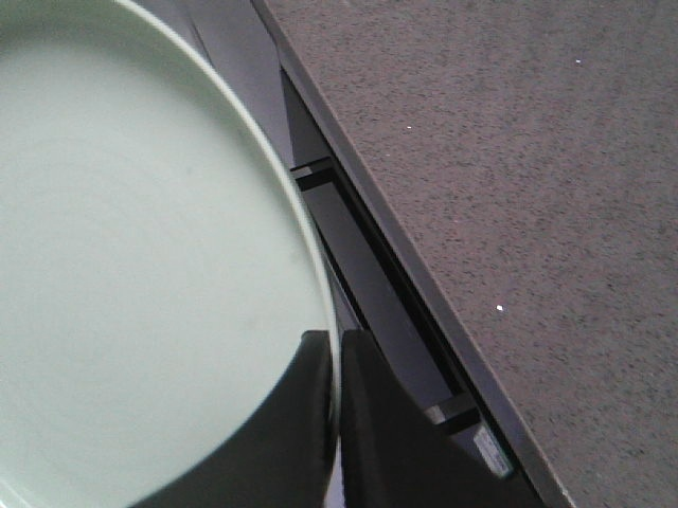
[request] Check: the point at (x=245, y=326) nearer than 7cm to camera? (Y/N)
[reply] N
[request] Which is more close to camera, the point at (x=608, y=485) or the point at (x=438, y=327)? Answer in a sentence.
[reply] Looking at the point at (x=608, y=485) and the point at (x=438, y=327), the camera sits closer to the point at (x=608, y=485).
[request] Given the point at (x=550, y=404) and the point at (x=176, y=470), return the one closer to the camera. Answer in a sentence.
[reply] Between the point at (x=176, y=470) and the point at (x=550, y=404), the nearer to the camera turns out to be the point at (x=176, y=470).
